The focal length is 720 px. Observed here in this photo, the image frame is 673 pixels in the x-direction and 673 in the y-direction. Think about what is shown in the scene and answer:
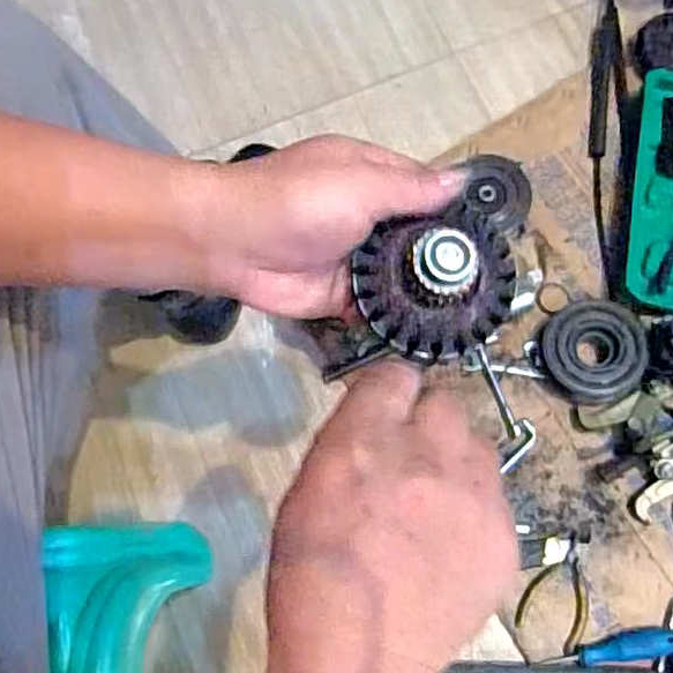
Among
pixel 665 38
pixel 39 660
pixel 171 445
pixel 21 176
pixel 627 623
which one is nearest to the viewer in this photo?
pixel 21 176

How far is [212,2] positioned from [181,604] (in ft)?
2.519

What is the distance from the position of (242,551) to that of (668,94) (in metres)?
0.734

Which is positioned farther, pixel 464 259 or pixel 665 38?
pixel 665 38

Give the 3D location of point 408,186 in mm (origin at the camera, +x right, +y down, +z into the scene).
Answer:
(33, -68, 335)

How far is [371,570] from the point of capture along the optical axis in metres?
0.223

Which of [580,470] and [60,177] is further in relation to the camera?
[580,470]

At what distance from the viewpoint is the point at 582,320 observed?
2.506ft

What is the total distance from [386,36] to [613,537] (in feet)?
2.250

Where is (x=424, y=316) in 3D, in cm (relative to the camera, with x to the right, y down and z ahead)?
(4.2, -0.9, 34.6)

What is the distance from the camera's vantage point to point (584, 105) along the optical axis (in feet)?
2.953

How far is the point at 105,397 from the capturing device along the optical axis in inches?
33.59

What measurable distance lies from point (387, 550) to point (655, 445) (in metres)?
0.560

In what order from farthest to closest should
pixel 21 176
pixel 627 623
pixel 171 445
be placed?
pixel 171 445
pixel 627 623
pixel 21 176

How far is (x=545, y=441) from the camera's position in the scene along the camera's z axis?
2.515 feet

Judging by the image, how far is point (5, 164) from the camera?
0.321 m

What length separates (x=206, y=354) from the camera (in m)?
0.846

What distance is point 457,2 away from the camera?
985 millimetres

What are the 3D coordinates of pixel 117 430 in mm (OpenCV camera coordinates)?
(-245, 108, 836)

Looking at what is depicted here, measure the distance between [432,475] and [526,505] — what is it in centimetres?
56.4

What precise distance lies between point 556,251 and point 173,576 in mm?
550

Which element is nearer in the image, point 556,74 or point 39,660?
point 39,660

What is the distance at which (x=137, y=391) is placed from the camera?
85.2cm
